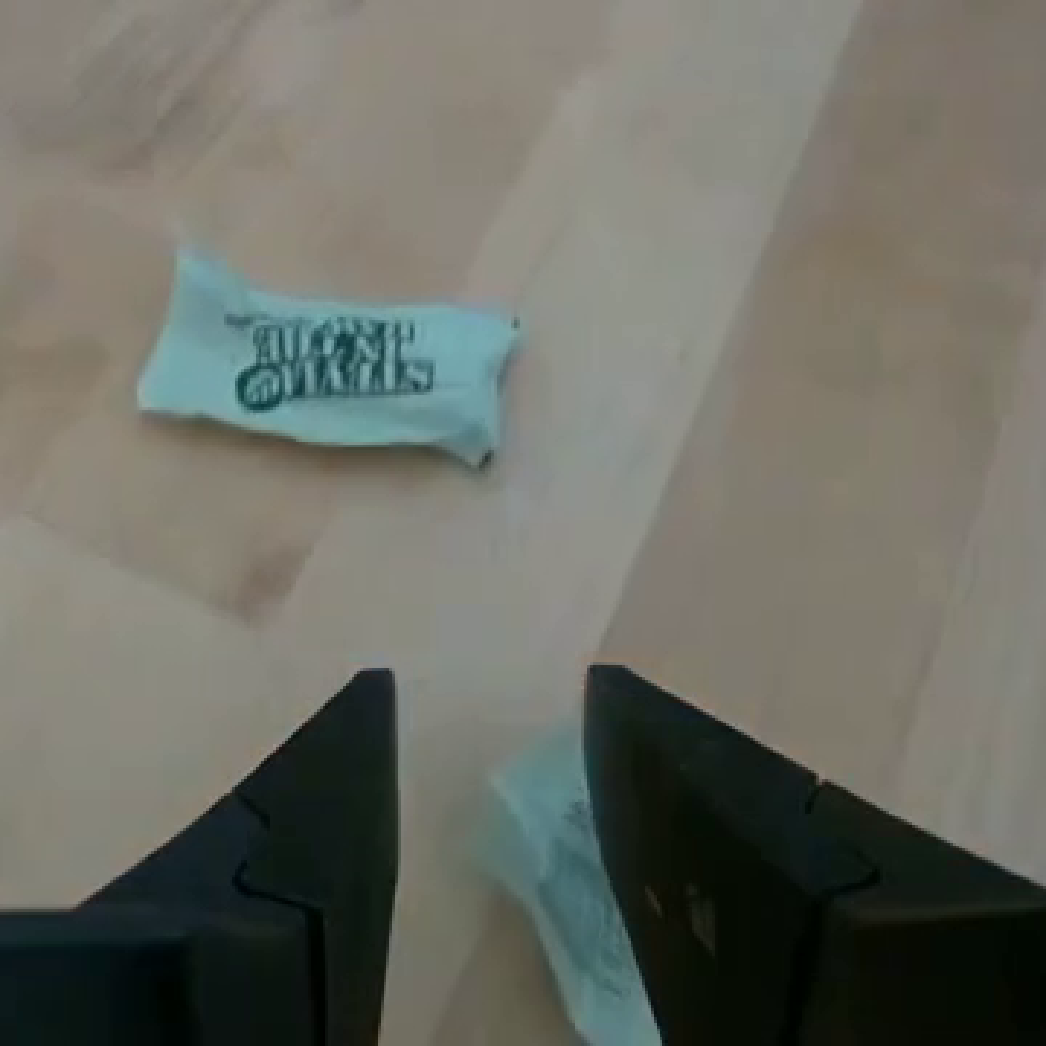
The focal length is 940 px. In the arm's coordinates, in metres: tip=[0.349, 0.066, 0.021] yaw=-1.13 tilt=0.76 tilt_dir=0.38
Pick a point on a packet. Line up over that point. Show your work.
Packet: pixel (541, 855)
Spot straight below the gripper: (456, 743)
Offset right in the image: about 0.012 m
Offset up in the image: about -0.015 m
Image right, in the arm's axes = (cos(yaw), sin(yaw)) = (cos(-1.13), sin(-1.13)) = (0.427, -0.904)
Image up, in the arm's axes = (-sin(yaw), cos(yaw)) = (0.904, 0.427)
Move = offset right * image right + offset up * image up = 0.012 * (0.427, -0.904) + (-0.015) * (0.904, 0.427) = (-0.008, -0.017) m
Goal = tip + move = (0.349, 0.066) + (-0.008, -0.017) = (0.341, 0.049) m
Length of the move = sqrt((-0.008)^2 + (-0.017)^2) = 0.019 m
Lined up to begin with (within 0.02 m)? 0.019 < 0.02, so yes
